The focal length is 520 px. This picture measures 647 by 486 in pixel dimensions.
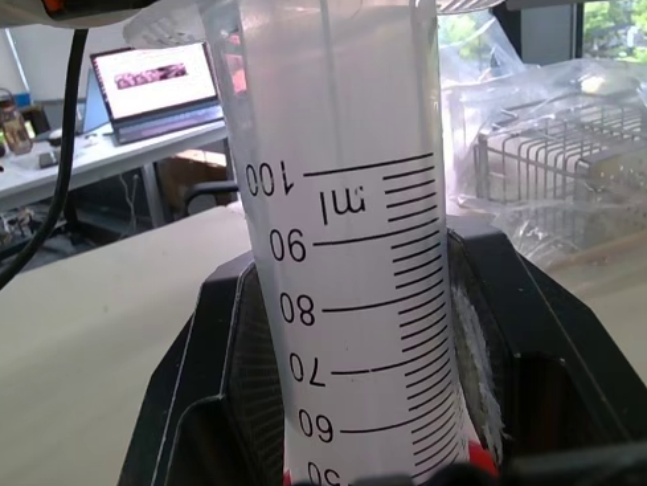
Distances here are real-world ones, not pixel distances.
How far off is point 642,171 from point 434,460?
1.014 ft

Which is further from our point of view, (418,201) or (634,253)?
(634,253)

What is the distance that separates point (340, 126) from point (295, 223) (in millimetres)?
15

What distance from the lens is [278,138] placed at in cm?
7.3

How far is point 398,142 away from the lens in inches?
2.89

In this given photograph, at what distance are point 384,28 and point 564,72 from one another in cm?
44.4

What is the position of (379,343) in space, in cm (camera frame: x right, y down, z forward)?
(0.8, 1.5, 7.9)

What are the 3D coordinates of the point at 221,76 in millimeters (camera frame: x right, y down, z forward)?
(-15, -25, 77)

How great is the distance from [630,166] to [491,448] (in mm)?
314

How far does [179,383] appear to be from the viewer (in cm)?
6.5

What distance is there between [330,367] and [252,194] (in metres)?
0.029

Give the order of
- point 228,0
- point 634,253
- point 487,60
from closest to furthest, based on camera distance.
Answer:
point 228,0, point 634,253, point 487,60

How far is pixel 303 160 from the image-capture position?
73 millimetres

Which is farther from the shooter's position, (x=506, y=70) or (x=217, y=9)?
(x=506, y=70)

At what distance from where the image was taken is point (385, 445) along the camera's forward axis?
8.3cm

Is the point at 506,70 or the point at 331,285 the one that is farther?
the point at 506,70

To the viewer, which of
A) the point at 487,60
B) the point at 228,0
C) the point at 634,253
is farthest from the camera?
the point at 487,60

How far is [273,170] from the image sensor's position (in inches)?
2.94

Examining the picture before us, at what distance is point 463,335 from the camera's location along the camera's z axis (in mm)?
83

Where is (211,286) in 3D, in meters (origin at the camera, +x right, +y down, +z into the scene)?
(-0.018, 0.007, 0.082)

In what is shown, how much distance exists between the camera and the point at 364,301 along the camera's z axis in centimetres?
7.7

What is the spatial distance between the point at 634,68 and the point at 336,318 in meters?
0.446

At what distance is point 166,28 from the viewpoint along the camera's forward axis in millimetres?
81
